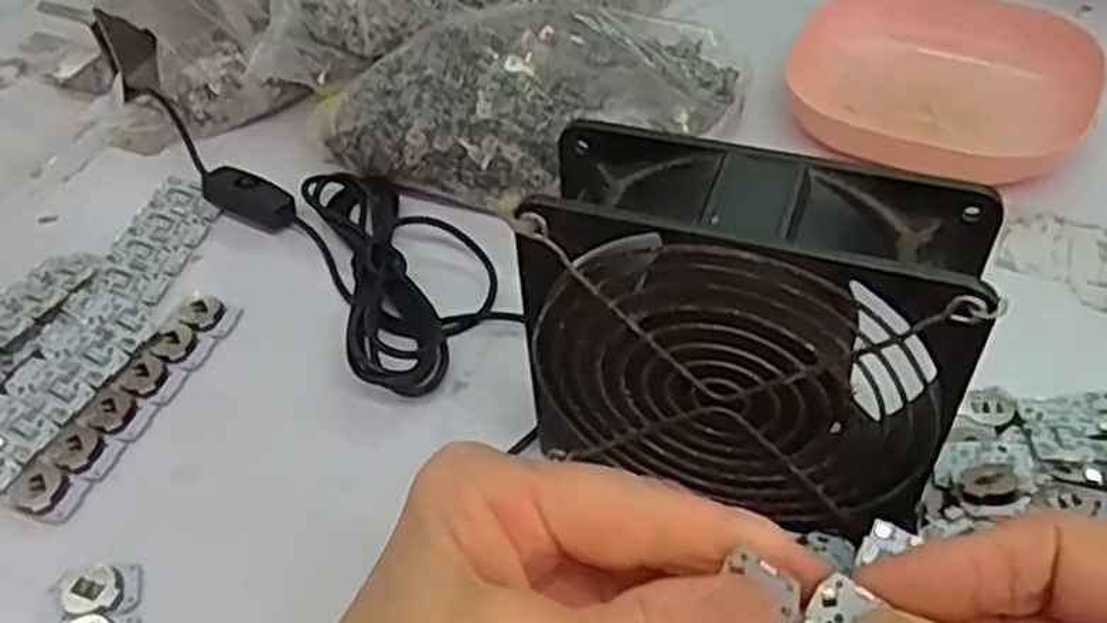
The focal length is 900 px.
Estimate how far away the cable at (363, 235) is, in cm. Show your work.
Opposite edges: (147, 88), (410, 397)
True span ~ 18.1 cm
Span in the image = sqrt((410 - 147)**2 + (397 - 88)**2) = 406 px
Distance from the camera = focal length * true span / span in the image = 900 * 18.1 / 406 = 40.1 cm
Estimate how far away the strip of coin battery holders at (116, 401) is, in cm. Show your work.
Opposite edges: (215, 297), (26, 515)
True span ~ 11.0 cm
Span in the image = sqrt((215 - 26)**2 + (515 - 297)**2) = 289 px
Distance from the camera = focal length * true span / span in the image = 900 * 11.0 / 289 = 34.3 cm
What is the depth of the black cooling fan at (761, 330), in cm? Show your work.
Opposite edges: (515, 241), (995, 325)
True span ~ 14.3 cm
Span in the image = sqrt((995 - 515)**2 + (325 - 241)**2) = 487 px
Distance from the camera = focal length * true span / span in the image = 900 * 14.3 / 487 = 26.4 cm
